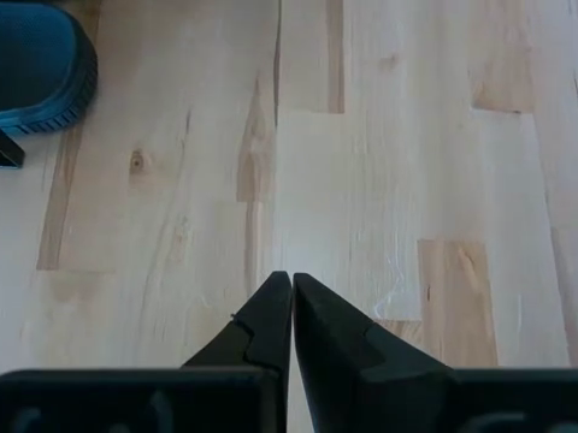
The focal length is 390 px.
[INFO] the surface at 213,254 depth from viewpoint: 22.0 centimetres.
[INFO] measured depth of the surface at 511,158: 26.5 centimetres.
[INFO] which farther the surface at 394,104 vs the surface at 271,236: The surface at 394,104.
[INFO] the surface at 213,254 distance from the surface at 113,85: 12.5 centimetres.
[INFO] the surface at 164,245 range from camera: 21.7 centimetres.
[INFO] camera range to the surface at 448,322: 23.1 centimetres.
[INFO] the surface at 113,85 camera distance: 23.8 centimetres.
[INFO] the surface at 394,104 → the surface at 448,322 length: 14.1 centimetres.
